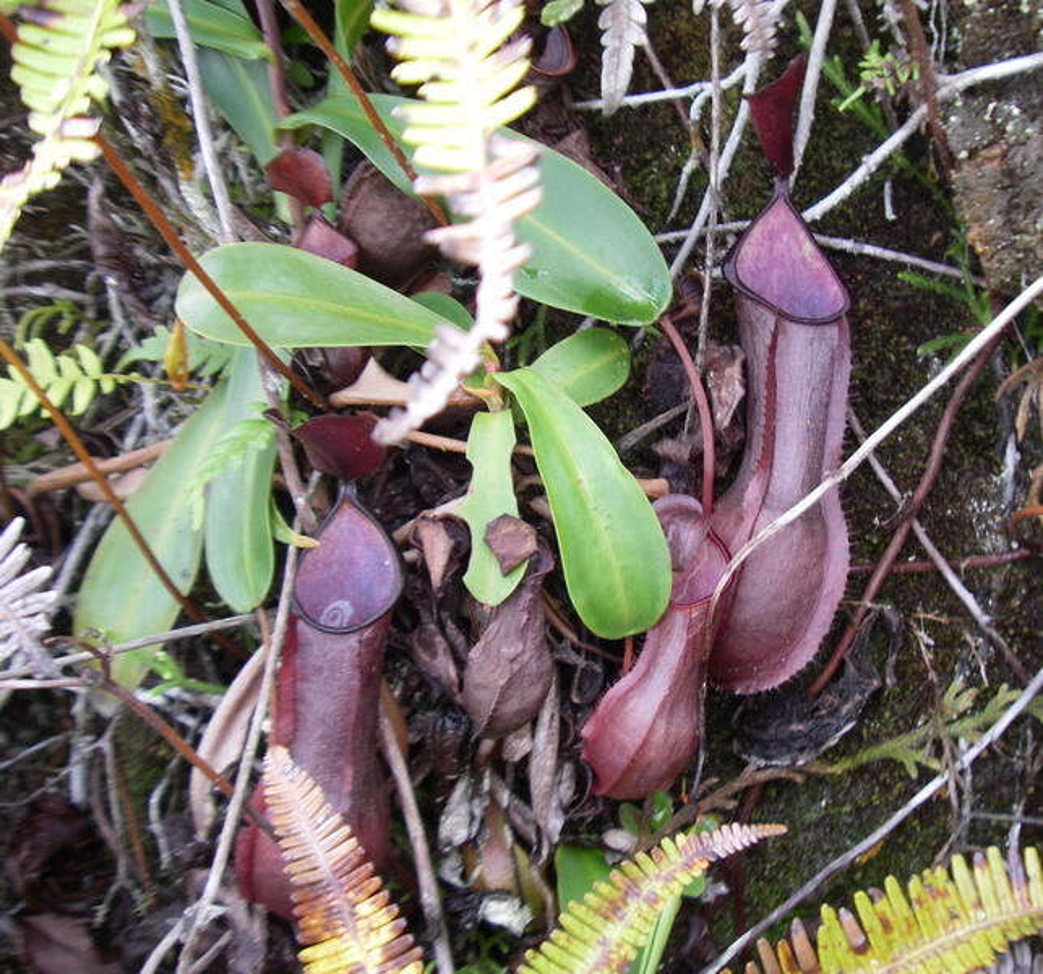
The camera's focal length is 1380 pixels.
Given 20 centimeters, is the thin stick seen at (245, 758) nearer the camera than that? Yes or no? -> no
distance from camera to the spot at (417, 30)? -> 27.0 centimeters
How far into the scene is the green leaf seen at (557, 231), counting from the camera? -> 38.0 centimeters
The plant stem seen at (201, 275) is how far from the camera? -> 34.7 centimeters
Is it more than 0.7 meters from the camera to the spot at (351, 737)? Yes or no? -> no
